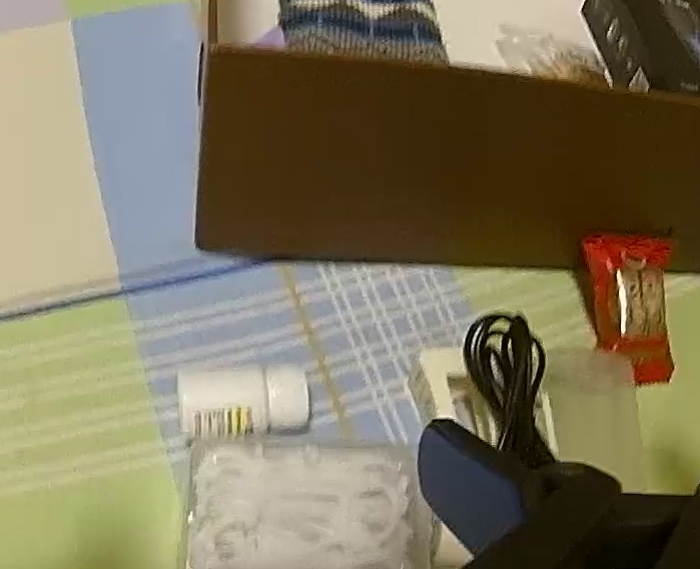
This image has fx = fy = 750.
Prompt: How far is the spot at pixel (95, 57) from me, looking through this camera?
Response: 36.2 centimetres.

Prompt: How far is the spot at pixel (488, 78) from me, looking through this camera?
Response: 23.6 centimetres.

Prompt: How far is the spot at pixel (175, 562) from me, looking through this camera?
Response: 25.1 centimetres.

